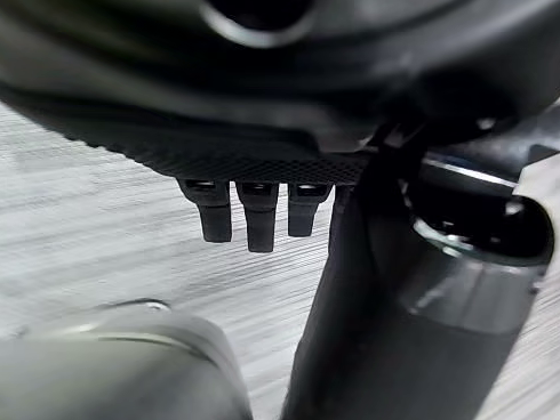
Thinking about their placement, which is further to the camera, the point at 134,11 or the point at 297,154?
the point at 297,154

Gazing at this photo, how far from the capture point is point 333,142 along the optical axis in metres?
0.067

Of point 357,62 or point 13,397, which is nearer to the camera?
point 357,62

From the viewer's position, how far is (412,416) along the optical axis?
0.241 ft

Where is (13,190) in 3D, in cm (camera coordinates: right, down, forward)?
(-38.7, -2.7, 53.4)

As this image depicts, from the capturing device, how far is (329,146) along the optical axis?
2.77 inches

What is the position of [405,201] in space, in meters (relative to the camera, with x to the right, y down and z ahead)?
(0.025, -0.002, 0.069)

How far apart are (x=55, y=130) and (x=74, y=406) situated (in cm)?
10.0

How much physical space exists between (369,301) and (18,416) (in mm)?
122

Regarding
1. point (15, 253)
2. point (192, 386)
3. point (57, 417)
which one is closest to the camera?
point (57, 417)

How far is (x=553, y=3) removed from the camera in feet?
0.162

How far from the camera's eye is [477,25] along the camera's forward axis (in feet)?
0.162

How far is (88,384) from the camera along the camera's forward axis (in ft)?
0.434

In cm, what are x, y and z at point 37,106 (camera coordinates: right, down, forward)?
(-4.3, -1.8, 6.6)

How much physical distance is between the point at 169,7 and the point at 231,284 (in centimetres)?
58.4

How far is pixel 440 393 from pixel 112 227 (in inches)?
22.65

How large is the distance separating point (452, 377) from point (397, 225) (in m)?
0.034

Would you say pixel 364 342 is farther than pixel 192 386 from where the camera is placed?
No

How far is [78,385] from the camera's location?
131 millimetres

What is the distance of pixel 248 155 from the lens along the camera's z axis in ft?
0.253

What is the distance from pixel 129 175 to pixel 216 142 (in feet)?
1.853

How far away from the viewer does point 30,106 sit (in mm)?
67

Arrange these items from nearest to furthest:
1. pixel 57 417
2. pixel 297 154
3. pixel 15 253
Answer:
pixel 297 154
pixel 57 417
pixel 15 253
